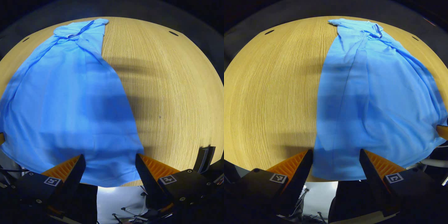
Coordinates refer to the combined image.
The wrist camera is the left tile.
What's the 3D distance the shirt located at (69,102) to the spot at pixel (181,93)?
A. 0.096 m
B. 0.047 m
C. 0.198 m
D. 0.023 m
C
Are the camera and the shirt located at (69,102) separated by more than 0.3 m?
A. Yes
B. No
B
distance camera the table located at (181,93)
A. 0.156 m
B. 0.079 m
A
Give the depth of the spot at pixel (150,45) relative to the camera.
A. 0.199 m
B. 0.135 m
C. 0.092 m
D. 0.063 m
A
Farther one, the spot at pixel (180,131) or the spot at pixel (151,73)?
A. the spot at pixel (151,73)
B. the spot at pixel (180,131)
A
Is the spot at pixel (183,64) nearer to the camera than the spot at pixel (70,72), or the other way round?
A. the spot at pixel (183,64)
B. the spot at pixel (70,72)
B
